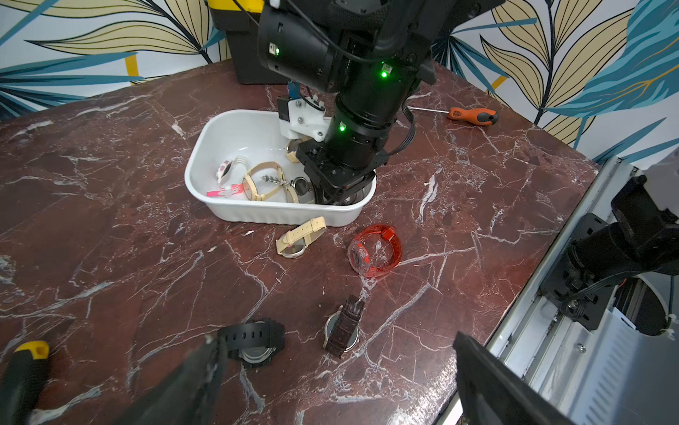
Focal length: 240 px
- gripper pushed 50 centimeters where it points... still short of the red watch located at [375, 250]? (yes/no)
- no
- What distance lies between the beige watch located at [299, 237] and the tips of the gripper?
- 21.3 centimeters
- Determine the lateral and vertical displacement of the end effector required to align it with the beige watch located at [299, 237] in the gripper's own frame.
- left: 5.0 centimeters and down: 7.6 centimeters
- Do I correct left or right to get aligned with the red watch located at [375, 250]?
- right
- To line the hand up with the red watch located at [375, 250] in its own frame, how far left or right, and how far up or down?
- right: 5.3 centimeters and down: 11.3 centimeters
